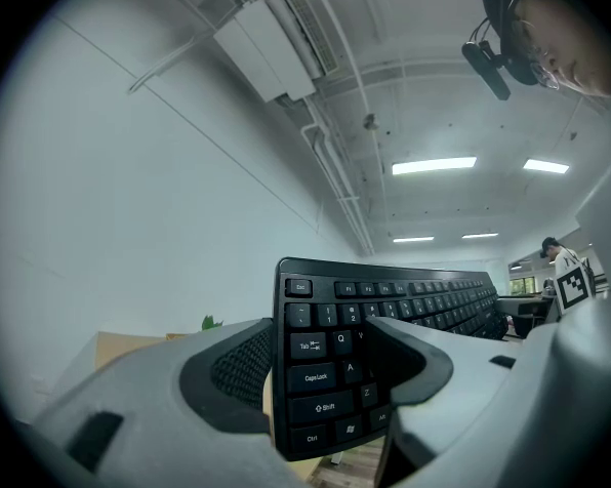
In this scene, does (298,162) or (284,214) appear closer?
(284,214)

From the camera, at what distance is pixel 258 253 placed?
1402 millimetres

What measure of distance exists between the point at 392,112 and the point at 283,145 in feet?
5.385

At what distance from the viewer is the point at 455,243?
404.9 centimetres

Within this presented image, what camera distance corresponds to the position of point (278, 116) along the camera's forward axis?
166.5 cm

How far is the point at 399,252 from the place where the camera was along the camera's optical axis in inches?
194.77

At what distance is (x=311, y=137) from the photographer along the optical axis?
63.82 inches

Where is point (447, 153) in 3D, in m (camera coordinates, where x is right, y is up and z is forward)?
(2.444, 1.594, 1.863)

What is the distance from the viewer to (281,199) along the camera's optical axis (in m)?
1.731

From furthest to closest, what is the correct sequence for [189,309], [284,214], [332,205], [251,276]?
[332,205] → [284,214] → [251,276] → [189,309]

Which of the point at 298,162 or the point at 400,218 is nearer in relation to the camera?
the point at 298,162

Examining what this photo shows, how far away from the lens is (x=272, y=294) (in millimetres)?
1517

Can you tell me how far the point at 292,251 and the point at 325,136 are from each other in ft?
4.586

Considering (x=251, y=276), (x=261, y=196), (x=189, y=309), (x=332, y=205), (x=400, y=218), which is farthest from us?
(x=400, y=218)

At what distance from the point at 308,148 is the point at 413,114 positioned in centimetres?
172.2

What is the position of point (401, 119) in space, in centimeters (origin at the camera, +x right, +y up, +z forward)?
(138.8, 185.0, 168.4)

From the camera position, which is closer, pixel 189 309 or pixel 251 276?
pixel 189 309

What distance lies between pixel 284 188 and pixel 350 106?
155.0 cm

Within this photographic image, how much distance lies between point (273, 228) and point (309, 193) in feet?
3.397

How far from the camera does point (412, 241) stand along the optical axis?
4947mm

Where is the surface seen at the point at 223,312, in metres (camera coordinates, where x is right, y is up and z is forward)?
(-0.614, -0.509, 1.047)

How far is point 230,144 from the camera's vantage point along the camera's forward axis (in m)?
1.118

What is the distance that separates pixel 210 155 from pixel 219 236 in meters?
0.616
